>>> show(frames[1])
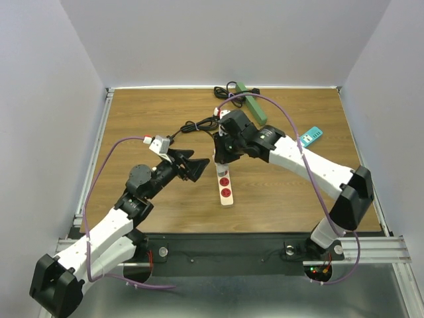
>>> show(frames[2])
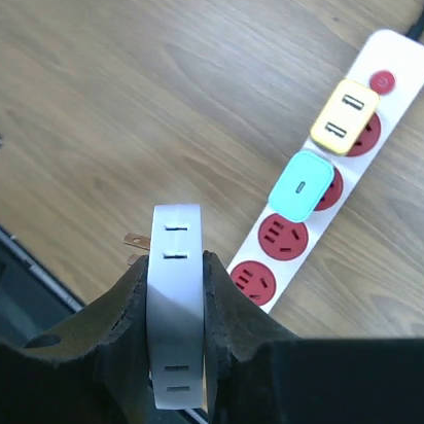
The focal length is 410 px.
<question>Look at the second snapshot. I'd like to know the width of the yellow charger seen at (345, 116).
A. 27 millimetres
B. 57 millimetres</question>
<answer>A. 27 millimetres</answer>
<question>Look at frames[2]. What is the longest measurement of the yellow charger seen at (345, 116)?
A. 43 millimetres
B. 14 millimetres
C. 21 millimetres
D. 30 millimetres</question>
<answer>A. 43 millimetres</answer>
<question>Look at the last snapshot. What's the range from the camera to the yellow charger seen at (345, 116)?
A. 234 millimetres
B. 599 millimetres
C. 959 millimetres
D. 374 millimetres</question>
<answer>A. 234 millimetres</answer>
